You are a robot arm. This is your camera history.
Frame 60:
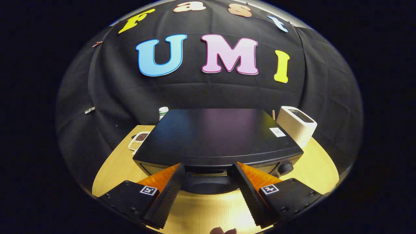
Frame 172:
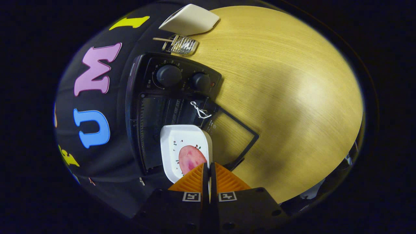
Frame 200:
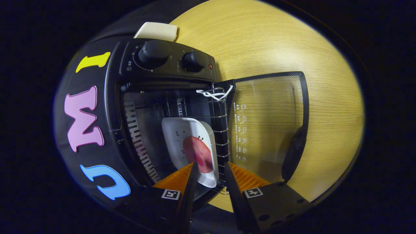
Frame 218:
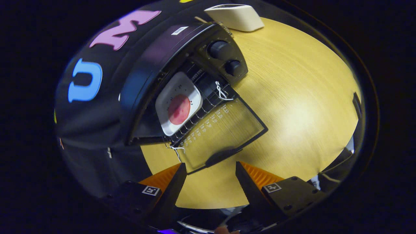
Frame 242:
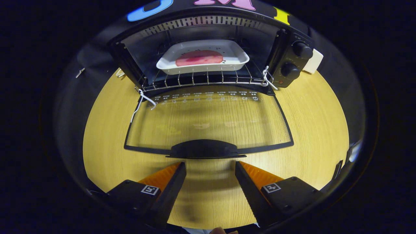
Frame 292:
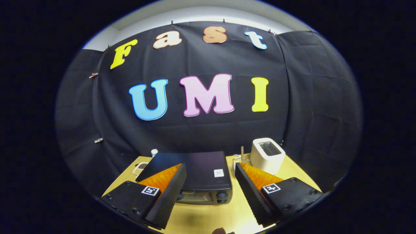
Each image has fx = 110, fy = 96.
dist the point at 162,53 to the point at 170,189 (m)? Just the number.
0.96

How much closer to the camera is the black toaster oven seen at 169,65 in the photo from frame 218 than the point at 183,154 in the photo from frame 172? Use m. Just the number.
0.08

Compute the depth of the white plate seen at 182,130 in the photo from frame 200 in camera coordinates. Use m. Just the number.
0.20

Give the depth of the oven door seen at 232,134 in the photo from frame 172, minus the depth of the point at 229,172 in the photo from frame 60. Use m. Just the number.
0.12

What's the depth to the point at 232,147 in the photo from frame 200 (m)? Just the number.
0.24

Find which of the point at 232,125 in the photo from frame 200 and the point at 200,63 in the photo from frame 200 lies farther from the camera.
point at 232,125 in the photo from frame 200

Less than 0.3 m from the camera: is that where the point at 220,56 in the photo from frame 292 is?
No

